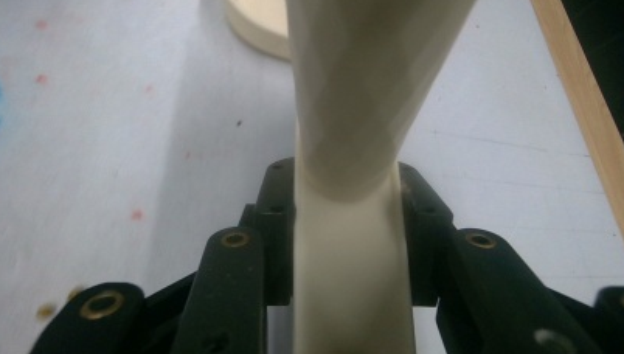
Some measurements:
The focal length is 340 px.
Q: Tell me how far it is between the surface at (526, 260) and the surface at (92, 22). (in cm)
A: approximately 26.7 centimeters
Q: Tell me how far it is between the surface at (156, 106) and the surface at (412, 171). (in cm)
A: approximately 12.0 centimeters
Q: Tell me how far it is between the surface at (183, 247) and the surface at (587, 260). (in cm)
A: approximately 24.7 centimeters
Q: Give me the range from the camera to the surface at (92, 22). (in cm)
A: approximately 16.0 centimeters
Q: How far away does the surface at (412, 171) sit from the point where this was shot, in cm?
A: approximately 10.0 centimeters
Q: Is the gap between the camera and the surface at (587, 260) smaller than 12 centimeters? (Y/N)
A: N
